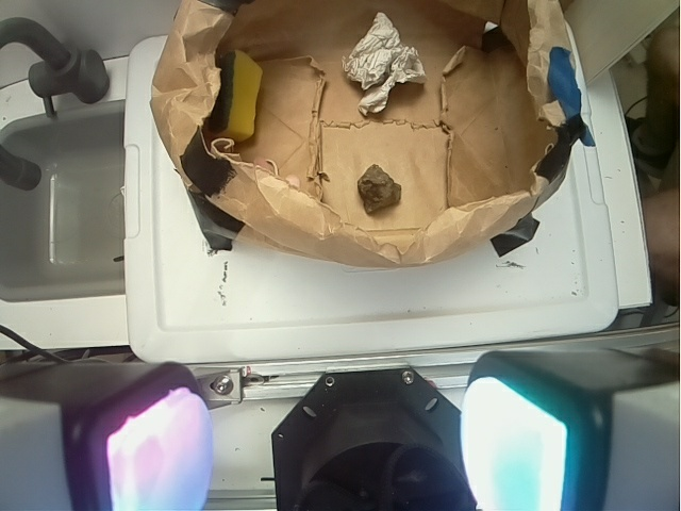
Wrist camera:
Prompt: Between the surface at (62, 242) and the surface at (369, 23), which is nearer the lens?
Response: The nearer one is the surface at (369, 23).

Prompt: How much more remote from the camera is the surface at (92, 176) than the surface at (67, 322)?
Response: Just about 6.5 cm.

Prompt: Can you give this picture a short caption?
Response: Robot gripper facing an open paper bag

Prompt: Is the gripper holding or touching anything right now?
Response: No, the gripper isn't holding or touching anything.

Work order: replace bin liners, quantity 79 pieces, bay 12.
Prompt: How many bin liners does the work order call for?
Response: 79 pieces

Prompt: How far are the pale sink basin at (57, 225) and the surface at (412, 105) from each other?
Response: The distance is about 38.1 cm.

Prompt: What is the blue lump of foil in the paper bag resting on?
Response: The foil is silver, and it's on brown paper.

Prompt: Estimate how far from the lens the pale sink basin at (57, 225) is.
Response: 36.4 cm from the camera.

